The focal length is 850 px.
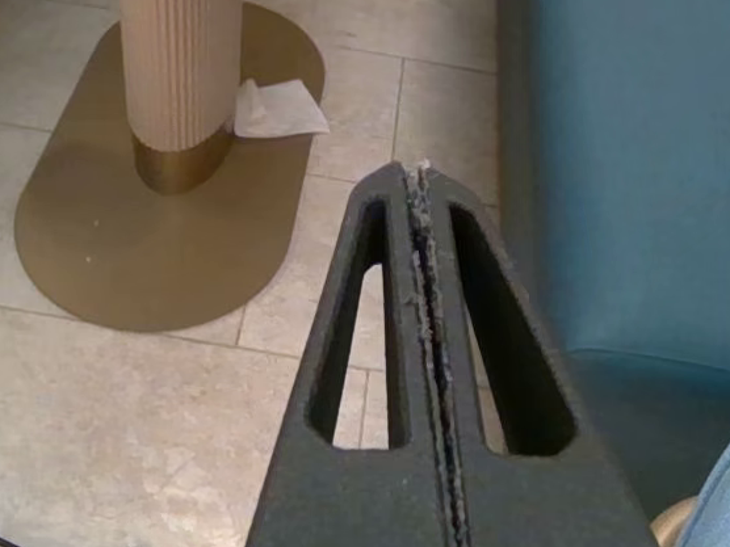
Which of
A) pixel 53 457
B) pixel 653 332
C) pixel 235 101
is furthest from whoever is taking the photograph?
pixel 235 101

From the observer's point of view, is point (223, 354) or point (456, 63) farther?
point (456, 63)

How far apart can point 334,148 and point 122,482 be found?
0.599 meters

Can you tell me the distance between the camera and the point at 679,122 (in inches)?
31.94

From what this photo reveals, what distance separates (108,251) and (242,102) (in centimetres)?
34.6

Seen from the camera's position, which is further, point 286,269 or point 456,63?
point 456,63

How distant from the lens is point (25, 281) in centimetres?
109.7

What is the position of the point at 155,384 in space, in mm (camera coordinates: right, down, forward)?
(-257, 135, 1033)

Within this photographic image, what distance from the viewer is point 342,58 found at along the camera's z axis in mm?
1439

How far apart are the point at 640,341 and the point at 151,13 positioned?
2.230 feet

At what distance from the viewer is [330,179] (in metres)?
1.272

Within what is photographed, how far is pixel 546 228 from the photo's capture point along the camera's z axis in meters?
0.759

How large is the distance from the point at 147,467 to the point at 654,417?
1.813 ft

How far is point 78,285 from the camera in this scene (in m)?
1.106

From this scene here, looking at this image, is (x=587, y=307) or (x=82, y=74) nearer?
(x=587, y=307)

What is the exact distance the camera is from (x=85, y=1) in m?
1.448

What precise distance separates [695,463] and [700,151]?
11.21 inches

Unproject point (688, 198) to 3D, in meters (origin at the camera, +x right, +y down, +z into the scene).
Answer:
(0.282, -0.066, 0.753)

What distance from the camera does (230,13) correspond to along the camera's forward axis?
1.086 m

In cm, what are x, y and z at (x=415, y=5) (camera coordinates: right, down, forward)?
(9.0, -49.3, 155.1)

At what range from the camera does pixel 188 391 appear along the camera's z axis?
3.394ft

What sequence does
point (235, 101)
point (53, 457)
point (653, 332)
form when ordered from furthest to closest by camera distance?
point (235, 101)
point (53, 457)
point (653, 332)

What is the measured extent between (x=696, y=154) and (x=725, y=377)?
0.220 metres
